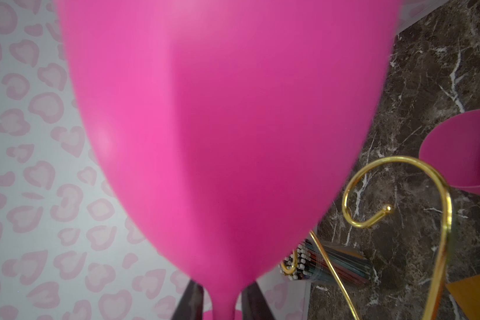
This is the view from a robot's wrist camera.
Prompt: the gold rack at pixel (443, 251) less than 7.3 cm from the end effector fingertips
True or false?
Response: False

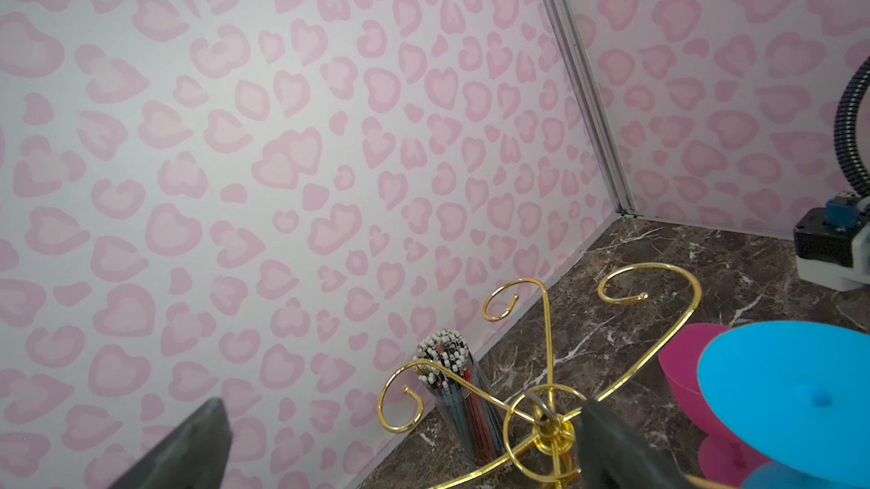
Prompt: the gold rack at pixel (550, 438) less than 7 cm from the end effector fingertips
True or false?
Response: False

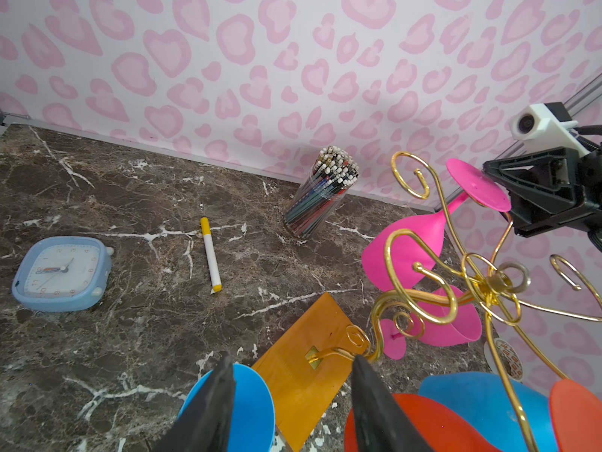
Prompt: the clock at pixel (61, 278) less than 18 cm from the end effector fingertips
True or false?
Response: False

